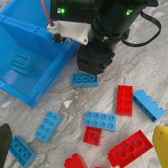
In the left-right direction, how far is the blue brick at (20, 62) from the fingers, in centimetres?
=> left by 16.7
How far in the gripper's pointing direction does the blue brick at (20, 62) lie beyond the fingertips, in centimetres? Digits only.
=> 31.7
